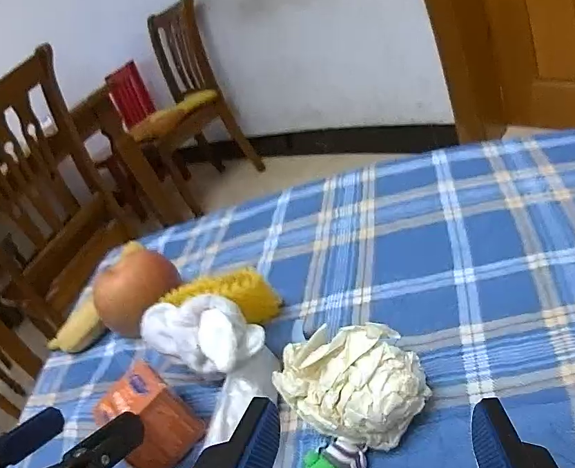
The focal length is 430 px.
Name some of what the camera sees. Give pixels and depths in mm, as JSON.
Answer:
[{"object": "paper ball", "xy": [355, 385], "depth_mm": 160}]

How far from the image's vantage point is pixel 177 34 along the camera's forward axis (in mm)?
1739

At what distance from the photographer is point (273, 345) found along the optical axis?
0.872ft

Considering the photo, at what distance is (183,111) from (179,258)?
1.405 meters

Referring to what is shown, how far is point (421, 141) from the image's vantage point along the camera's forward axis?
1477 millimetres

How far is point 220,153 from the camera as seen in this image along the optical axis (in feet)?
7.366

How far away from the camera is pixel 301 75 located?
162.5 cm

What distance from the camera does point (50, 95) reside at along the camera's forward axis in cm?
91.9

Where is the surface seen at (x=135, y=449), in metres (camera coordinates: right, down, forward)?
(-0.089, 0.112, 0.203)

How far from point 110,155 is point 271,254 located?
203.8 cm

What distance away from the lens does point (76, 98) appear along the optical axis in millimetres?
2697

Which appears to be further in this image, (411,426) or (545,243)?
(545,243)

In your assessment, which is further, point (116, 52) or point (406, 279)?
point (116, 52)

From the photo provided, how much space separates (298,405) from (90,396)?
21.1 cm

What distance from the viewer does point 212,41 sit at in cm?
177.2

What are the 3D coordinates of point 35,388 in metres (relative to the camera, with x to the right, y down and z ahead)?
(-0.266, 0.140, 0.362)

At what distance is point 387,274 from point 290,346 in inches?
4.24

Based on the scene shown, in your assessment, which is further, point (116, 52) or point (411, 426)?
point (116, 52)
